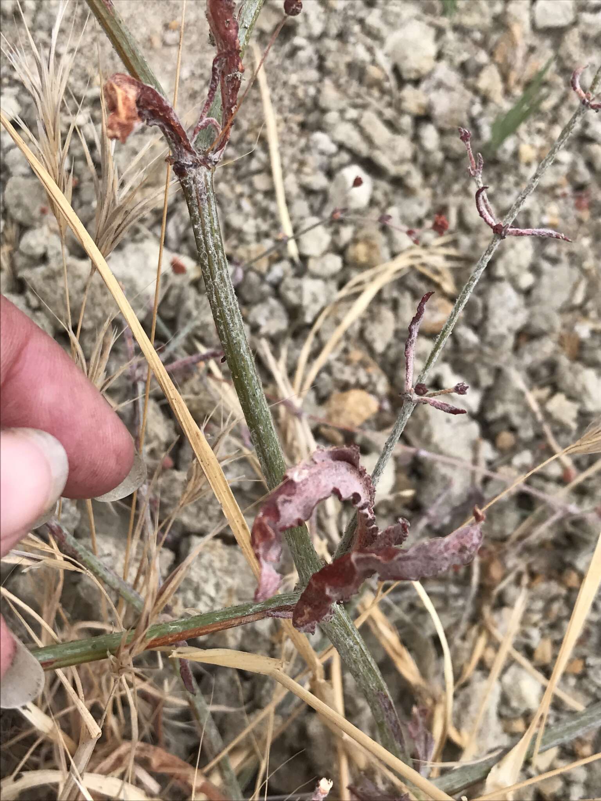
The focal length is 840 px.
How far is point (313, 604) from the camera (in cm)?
11.8
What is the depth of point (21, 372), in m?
0.15
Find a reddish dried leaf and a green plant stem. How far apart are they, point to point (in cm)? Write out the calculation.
Reddish dried leaf: at (385, 570), depth ≈ 11.0 cm
Green plant stem: at (230, 320), depth ≈ 12.6 cm
Difference across the image ≈ 4.0 cm
Depth difference = 12.6 − 11.0 = 1.6 cm
Total distance = √(difference across the image² + depth difference²) = √(4.0² + 1.6²) = 4.3 cm
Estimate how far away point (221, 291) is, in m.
0.12
